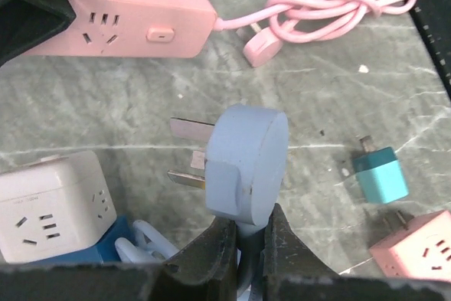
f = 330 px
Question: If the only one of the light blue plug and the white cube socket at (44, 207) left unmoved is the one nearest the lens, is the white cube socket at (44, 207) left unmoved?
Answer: no

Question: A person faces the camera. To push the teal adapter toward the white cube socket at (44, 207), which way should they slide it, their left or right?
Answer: right

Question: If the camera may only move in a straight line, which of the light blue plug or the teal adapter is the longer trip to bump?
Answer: the teal adapter

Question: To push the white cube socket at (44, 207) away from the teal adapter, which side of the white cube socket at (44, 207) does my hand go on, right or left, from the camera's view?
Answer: right

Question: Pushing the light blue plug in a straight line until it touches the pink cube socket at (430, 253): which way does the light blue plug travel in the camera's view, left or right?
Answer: right

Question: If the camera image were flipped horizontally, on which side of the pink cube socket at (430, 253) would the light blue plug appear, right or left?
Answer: right

